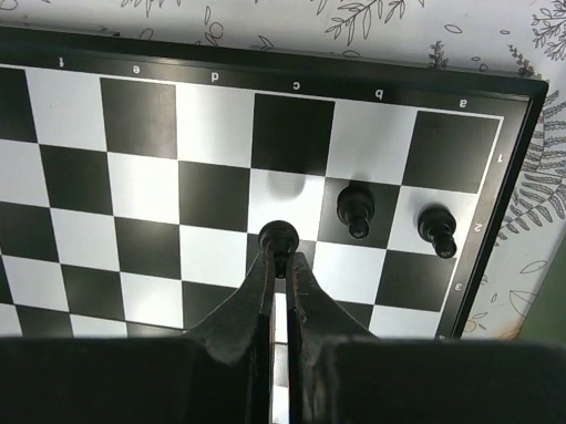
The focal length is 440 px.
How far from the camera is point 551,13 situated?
160 mm

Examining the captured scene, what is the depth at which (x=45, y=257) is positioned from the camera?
0.711ft

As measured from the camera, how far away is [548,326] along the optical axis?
200 mm

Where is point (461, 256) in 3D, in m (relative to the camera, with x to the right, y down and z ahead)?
(0.079, 0.020, 0.192)

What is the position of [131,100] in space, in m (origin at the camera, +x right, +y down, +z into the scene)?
(-0.061, -0.045, 0.175)

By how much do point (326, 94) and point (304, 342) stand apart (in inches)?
4.45

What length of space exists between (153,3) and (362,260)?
140 mm

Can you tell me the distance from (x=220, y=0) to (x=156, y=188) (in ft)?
0.271

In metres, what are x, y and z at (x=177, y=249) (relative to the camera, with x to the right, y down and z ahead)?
(-0.050, 0.018, 0.206)

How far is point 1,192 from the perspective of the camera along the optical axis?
7.96 inches

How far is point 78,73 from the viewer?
172mm

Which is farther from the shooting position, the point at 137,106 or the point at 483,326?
the point at 483,326

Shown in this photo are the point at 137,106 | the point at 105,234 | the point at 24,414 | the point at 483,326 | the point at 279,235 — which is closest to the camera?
the point at 24,414

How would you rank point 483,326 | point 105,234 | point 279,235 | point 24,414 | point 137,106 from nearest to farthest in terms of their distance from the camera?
1. point 24,414
2. point 279,235
3. point 137,106
4. point 105,234
5. point 483,326

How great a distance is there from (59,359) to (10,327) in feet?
0.838

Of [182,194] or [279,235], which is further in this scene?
[182,194]

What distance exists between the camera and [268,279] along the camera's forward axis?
0.117m

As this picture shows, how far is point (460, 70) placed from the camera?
0.172 m

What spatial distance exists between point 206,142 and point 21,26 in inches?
3.70

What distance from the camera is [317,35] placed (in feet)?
0.565

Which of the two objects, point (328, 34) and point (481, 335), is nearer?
point (328, 34)

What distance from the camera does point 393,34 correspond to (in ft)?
0.554

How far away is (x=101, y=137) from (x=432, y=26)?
5.60 inches
